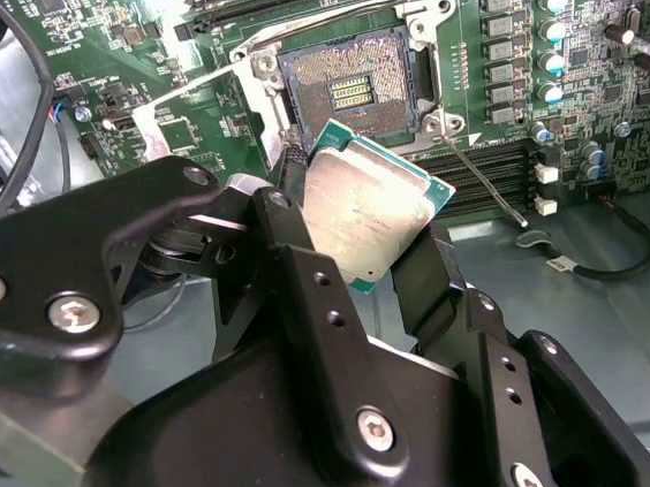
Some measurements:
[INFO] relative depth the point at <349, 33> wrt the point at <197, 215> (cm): 9.3
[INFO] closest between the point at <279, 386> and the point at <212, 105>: point at <279, 386>
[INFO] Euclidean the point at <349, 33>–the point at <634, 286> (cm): 17.2
